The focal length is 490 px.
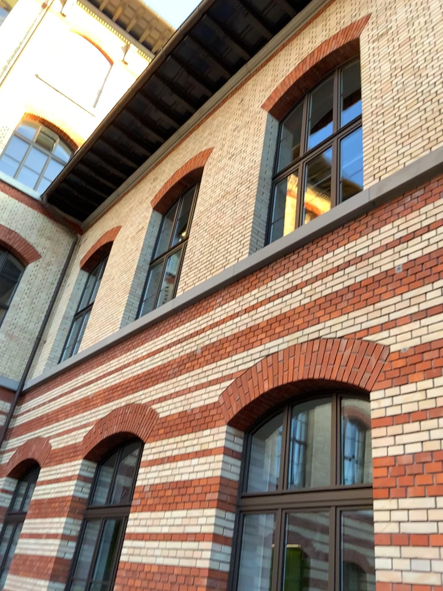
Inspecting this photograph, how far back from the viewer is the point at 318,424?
4.36 meters

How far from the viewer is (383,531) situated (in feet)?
10.5

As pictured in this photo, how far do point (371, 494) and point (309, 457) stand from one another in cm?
96

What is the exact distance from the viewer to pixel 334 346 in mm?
4340

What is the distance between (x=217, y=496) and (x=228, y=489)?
0.47 feet

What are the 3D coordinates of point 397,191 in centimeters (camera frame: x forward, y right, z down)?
(449, 161, -89)

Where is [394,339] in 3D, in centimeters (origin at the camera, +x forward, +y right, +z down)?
(383, 136, 39)

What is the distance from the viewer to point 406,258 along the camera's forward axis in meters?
4.05

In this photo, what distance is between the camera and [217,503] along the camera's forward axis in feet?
15.3

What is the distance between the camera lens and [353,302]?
437cm

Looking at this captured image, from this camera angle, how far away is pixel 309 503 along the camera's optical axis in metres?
4.08

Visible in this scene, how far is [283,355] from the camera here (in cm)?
484

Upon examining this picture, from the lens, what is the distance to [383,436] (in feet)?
11.6

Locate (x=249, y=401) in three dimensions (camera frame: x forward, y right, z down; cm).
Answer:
(485, 28, 111)

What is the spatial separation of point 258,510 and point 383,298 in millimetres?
2222

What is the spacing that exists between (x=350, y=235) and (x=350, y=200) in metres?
0.36
